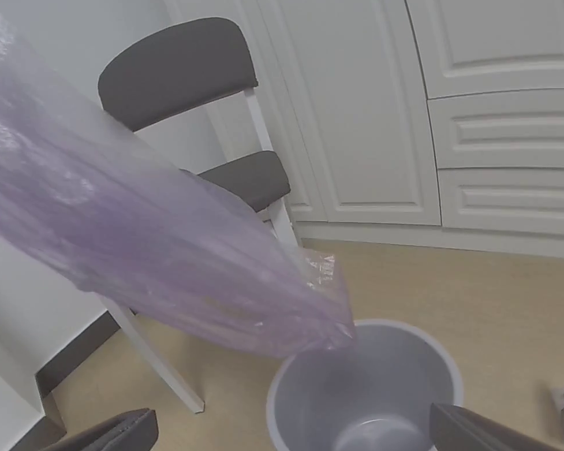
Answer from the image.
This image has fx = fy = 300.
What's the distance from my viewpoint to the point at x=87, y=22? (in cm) 92.1 centimeters.
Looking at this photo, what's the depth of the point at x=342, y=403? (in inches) 17.3 inches.
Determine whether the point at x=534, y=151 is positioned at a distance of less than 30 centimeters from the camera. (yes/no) No.
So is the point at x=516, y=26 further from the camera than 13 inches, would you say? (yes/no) Yes.
